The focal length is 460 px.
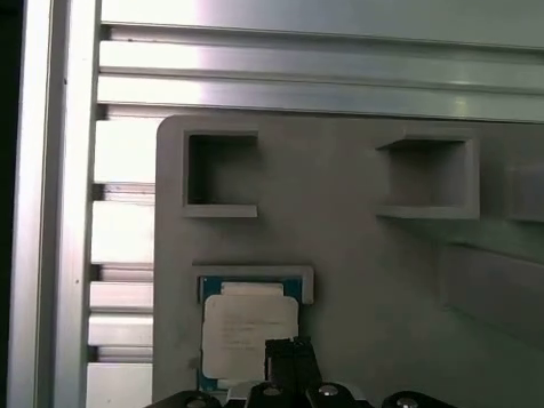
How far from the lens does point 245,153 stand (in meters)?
0.223

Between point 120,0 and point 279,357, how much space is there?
186 mm

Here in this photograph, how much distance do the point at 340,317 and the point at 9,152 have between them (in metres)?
1.022

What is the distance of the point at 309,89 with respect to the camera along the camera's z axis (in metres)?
0.230

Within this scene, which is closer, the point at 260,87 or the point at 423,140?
the point at 423,140

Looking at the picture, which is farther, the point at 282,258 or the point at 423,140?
the point at 282,258

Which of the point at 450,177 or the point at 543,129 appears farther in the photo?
the point at 543,129

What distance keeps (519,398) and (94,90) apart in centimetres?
26.7

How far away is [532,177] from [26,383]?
263mm

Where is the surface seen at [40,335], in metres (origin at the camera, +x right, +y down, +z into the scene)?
(-0.114, 0.065, 0.224)

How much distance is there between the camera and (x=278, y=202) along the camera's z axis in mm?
224

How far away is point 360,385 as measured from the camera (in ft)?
0.757

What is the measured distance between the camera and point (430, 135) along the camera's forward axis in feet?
0.628

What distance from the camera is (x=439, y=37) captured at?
0.235 m

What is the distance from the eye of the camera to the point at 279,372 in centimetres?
13.5

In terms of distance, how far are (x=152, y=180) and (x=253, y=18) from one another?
9.6 cm

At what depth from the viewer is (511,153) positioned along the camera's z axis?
0.769 feet

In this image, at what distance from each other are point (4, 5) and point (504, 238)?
1.147 m

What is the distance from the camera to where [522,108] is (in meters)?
0.241

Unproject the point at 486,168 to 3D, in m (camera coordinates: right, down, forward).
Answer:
(0.110, -0.018, 0.233)

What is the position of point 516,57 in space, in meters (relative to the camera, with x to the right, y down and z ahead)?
(0.131, -0.078, 0.240)
